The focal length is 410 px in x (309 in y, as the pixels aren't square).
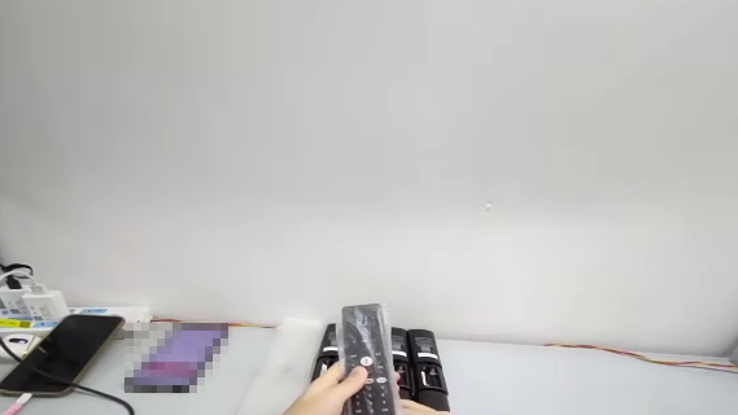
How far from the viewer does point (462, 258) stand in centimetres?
60.4

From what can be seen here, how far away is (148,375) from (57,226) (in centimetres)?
30.5

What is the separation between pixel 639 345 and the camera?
607mm

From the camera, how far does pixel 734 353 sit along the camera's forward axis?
60.2 centimetres

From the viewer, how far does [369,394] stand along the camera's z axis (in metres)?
0.34

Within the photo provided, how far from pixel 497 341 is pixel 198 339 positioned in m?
0.45

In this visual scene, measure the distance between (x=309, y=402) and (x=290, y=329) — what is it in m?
0.25

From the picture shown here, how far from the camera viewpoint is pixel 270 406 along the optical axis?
40.5 centimetres

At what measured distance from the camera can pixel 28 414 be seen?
36.8cm

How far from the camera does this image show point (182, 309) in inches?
23.47

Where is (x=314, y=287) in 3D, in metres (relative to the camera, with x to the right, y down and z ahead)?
(-0.081, 0.154, 0.584)

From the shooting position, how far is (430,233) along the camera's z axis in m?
0.61

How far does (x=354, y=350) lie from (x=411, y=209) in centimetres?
30.2

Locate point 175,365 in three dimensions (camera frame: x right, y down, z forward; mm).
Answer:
(-238, 252, 452)

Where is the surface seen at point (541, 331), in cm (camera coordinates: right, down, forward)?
(27.1, 25.5, 61.0)

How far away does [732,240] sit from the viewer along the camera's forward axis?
0.60m
